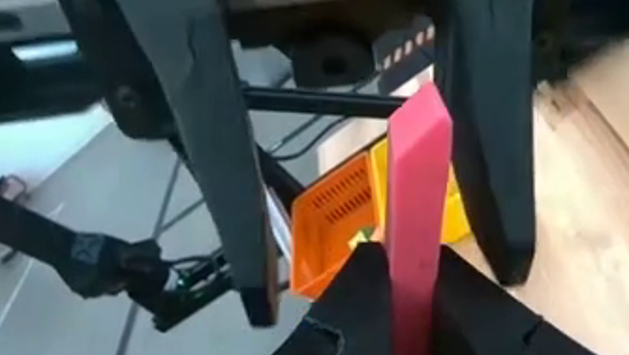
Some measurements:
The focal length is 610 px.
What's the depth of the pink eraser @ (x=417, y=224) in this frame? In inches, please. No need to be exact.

approximately 3 inches

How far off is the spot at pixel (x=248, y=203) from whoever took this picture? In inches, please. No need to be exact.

approximately 3 inches

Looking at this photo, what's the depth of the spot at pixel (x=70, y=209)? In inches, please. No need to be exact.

approximately 189 inches

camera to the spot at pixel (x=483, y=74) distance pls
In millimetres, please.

approximately 96 millimetres

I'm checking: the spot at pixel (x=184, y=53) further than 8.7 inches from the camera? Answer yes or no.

no

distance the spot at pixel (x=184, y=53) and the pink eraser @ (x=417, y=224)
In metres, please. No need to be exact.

approximately 0.05 metres

